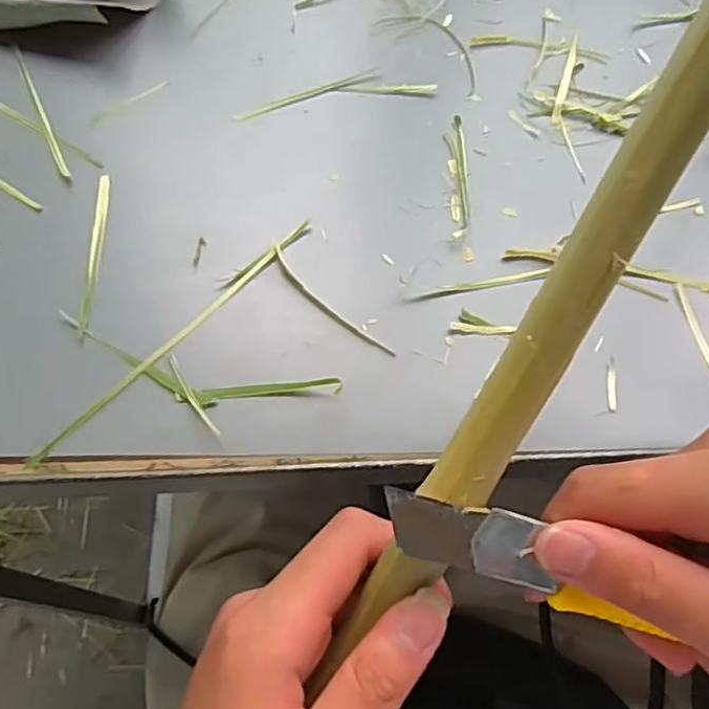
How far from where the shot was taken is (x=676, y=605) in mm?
174

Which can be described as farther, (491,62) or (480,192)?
(491,62)

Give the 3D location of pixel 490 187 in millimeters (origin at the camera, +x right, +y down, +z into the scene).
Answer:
(67, -82, 319)

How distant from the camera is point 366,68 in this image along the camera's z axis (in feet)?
1.18

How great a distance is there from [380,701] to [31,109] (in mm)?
319

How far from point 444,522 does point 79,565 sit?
0.98m

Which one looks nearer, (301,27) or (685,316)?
(685,316)

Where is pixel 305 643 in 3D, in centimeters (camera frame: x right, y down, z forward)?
(-1.4, 8.5, 19.5)

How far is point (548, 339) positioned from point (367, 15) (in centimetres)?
28.0

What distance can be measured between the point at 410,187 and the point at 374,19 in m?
0.13

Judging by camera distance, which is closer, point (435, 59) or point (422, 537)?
point (422, 537)

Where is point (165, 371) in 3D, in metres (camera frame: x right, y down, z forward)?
(-0.076, 0.007, 0.273)

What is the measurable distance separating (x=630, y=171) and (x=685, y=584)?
111 millimetres

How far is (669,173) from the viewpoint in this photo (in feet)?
0.55

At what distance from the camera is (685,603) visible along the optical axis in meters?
0.17

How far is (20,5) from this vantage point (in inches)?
13.49

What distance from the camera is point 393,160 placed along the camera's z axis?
32.8 cm

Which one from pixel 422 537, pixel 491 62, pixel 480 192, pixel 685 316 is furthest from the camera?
pixel 491 62

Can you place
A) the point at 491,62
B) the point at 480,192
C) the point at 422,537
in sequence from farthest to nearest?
the point at 491,62, the point at 480,192, the point at 422,537

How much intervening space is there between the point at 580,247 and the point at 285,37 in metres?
0.27

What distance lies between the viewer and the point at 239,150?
32.9 cm

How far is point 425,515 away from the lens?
7.46 inches

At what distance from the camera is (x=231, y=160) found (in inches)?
12.81
